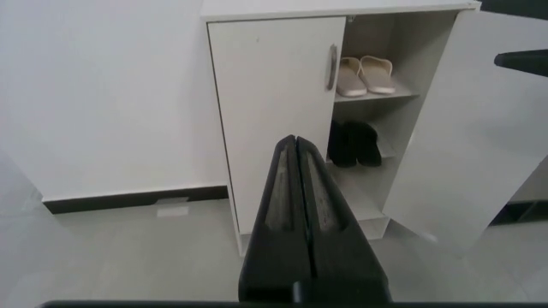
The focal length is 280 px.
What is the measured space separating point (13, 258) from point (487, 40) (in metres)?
1.395

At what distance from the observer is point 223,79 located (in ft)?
1.704

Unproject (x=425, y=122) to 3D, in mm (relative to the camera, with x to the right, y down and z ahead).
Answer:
(359, -84, 658)

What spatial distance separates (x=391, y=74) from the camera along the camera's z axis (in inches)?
28.84

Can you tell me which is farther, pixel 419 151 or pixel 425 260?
pixel 425 260

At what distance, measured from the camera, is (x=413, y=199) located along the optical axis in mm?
771

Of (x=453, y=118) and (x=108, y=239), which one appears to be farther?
(x=108, y=239)

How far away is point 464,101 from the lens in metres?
0.576

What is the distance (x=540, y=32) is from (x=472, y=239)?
47.7 cm

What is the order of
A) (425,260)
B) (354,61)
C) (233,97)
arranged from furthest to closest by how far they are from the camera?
(425,260) > (354,61) > (233,97)

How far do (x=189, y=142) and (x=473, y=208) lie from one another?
31.77 inches

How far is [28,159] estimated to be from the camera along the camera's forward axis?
2.847 ft

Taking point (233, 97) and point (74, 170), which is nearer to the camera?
point (233, 97)

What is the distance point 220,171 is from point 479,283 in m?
0.912

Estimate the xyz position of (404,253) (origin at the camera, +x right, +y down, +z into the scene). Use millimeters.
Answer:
(437, 319, 927)

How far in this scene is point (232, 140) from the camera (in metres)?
0.616

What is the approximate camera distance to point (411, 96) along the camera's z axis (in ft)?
2.269

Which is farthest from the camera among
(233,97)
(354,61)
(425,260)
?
(425,260)

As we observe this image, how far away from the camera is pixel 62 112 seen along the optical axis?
2.566 ft

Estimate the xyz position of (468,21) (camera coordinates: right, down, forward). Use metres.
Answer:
(0.364, -0.255, 0.514)

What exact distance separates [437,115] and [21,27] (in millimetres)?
976

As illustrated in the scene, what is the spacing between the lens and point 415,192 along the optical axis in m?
0.756

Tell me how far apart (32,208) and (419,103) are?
1348 mm
